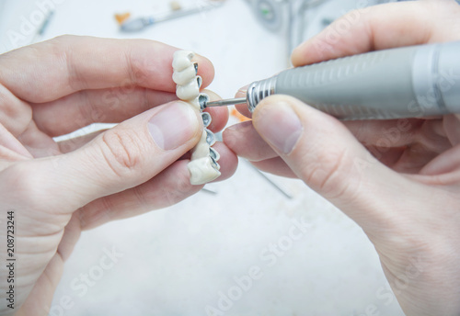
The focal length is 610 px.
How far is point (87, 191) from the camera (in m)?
0.226
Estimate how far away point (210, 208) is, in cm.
32.2
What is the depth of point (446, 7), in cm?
23.6
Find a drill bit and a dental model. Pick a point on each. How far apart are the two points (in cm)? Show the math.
Drill bit: pixel (225, 102), depth ≈ 24.1 cm
Dental model: pixel (197, 100), depth ≈ 24.9 cm
Gap in the image plane ≈ 1.2 cm
Depth gap = 24.9 − 24.1 = 0.8 cm
Total distance = √(gap in the image plane² + depth gap²) = √(1.2² + 0.8²) = 1.4 cm
